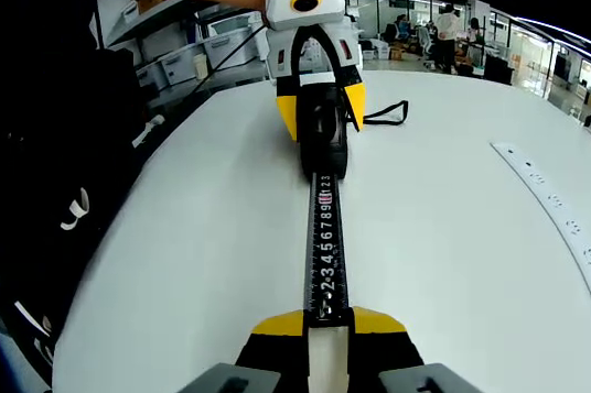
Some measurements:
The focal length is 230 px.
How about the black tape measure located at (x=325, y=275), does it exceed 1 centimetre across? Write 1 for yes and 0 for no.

1

